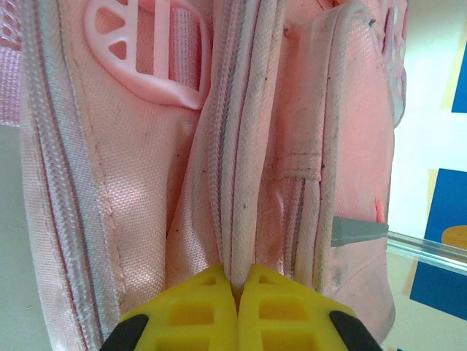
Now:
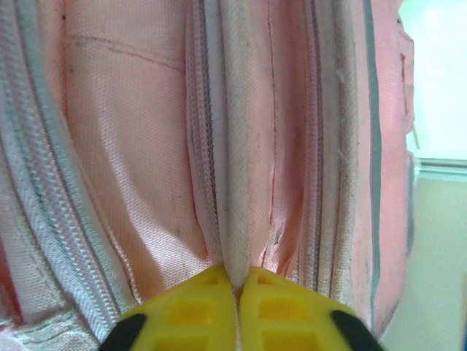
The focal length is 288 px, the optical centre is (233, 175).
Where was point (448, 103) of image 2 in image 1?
[394, 179]
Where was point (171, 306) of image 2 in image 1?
on the gripper
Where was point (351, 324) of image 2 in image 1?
on the gripper
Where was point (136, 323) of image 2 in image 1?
on the gripper
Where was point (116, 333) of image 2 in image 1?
on the gripper
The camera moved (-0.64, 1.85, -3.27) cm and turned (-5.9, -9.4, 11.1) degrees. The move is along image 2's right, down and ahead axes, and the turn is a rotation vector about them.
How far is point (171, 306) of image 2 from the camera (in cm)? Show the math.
Same point in image 1: it moves with the camera, so can't triangulate
Estimated depth ≈ 6.7 cm
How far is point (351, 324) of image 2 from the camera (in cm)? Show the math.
Same point in image 1: it moves with the camera, so can't triangulate
Estimated depth ≈ 5.8 cm
